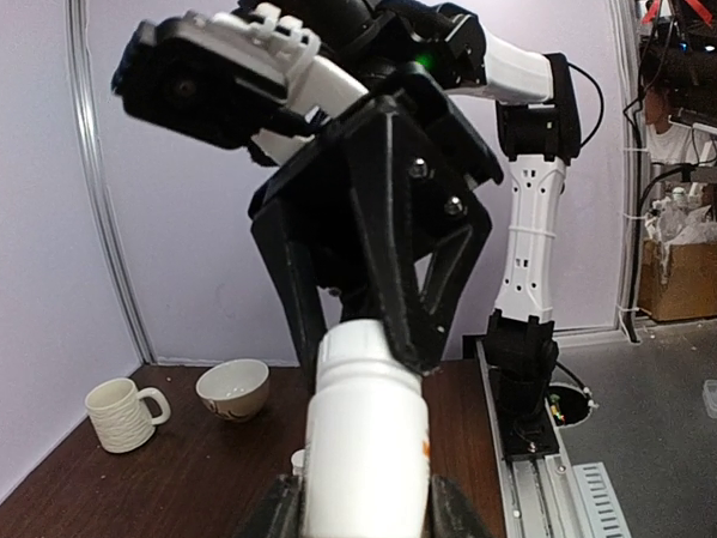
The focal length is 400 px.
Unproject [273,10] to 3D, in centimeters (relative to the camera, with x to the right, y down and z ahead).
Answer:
(-3.1, -9.4, 12.4)

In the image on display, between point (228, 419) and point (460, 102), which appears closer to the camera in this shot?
point (228, 419)

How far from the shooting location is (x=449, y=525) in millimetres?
68

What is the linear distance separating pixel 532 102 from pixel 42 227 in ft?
2.664

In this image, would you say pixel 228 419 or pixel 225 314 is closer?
pixel 228 419

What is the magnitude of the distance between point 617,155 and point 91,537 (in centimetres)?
95.8

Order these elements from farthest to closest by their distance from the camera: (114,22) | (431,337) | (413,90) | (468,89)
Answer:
(114,22)
(468,89)
(413,90)
(431,337)

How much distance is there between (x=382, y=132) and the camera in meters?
0.122

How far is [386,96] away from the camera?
5.19 inches

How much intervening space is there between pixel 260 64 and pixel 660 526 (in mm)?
490

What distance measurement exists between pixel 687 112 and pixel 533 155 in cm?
36.8

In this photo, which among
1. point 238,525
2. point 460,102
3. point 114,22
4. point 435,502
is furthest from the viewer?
point 114,22

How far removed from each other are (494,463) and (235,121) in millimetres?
458

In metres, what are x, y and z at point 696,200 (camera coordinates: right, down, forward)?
(0.613, -0.133, 0.550)

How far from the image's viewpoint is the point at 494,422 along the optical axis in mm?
493

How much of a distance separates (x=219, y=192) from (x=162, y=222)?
0.506 ft

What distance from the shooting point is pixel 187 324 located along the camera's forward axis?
81.5cm

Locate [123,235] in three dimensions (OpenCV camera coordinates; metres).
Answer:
(-0.512, -0.078, 0.778)

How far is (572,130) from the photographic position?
1.255ft

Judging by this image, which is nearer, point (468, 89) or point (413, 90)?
point (413, 90)

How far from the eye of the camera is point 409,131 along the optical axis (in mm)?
127

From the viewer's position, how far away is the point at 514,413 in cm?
47.6

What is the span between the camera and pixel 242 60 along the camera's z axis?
0.108 meters
